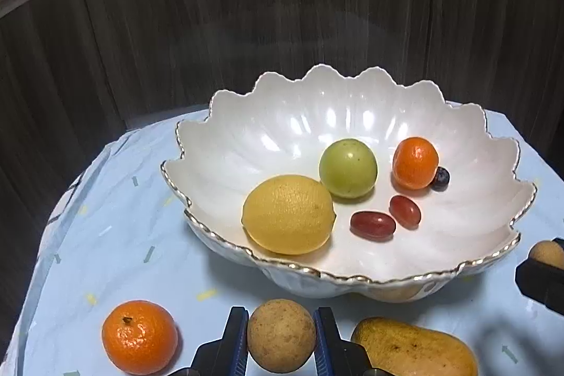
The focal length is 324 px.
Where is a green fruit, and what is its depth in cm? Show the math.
Location: (347, 168)
Edge pixels: (347, 138), (347, 200)
Span in pixels = 200 − 138 = 62 px
True span ≈ 5.0 cm
Depth = focal length × true span / span in pixels = 324 × 5.0 / 62 = 26.1 cm
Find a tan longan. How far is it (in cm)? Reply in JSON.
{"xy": [280, 343], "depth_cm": 10.2}
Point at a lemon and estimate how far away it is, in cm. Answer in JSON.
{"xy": [286, 213], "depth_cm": 19.3}
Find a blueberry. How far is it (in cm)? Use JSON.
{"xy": [440, 178], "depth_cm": 25.7}
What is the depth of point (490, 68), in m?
0.491
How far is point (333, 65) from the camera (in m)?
0.506
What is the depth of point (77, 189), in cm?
29.6
